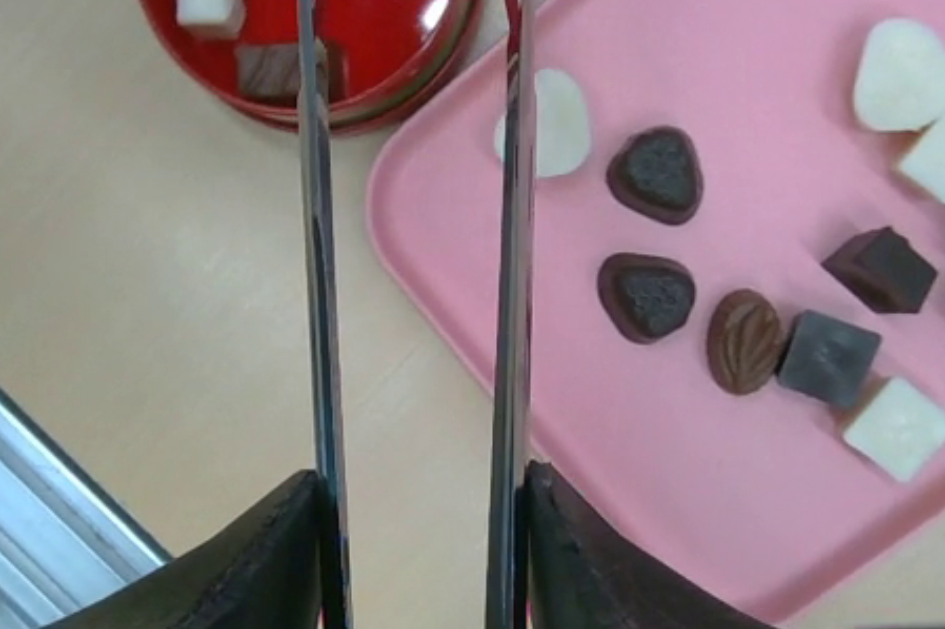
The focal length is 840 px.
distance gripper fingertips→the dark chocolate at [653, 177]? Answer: 162 mm.
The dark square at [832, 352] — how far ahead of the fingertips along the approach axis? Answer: 97 mm.
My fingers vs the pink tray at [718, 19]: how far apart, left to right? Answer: Right by 94 mm.
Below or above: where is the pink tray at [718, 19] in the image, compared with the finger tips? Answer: Above.
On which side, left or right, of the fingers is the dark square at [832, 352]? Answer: Right.
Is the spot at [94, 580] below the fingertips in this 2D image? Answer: Yep.
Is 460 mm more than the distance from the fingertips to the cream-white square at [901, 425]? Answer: Yep.
